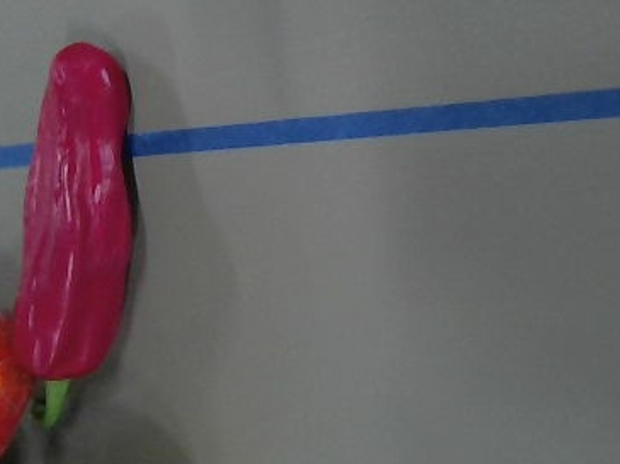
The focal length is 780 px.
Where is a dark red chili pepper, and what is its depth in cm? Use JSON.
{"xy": [77, 216], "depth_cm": 30.1}
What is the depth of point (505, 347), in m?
0.295
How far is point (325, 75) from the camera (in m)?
0.295
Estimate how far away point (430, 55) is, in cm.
28.2
